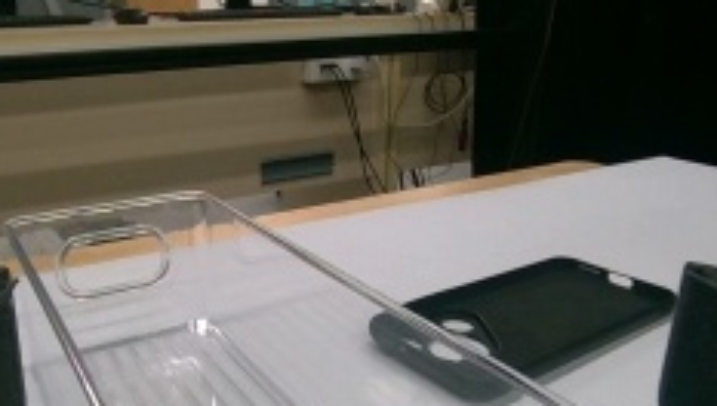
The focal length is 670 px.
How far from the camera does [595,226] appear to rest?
0.528 meters

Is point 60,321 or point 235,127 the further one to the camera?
point 235,127

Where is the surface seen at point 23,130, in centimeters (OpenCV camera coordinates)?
(-69.8, -15.2, 132.0)

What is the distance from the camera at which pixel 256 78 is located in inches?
62.43

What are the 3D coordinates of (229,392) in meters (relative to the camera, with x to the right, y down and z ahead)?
(-0.058, 0.085, 0.290)

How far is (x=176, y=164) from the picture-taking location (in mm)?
1533

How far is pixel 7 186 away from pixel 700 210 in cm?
126.4

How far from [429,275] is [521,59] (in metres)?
1.251

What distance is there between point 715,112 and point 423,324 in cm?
141.5

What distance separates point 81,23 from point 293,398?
1.474 m

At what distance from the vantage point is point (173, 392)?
0.287m

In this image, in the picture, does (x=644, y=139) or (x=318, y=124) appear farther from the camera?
(x=318, y=124)

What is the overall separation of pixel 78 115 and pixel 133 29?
0.720 feet

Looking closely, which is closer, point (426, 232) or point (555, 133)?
point (426, 232)

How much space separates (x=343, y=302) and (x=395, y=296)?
16.9cm

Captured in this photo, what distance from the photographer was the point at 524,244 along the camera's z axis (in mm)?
487

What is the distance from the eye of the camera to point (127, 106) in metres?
1.431

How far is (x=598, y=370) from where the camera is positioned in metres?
0.326

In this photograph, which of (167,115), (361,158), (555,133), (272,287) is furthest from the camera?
(361,158)

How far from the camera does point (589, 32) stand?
158.0 cm

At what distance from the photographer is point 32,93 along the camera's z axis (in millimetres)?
1313

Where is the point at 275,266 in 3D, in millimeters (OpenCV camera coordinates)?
(-35, 26, 273)

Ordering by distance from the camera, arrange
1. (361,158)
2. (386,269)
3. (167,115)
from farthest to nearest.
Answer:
(361,158) > (167,115) > (386,269)
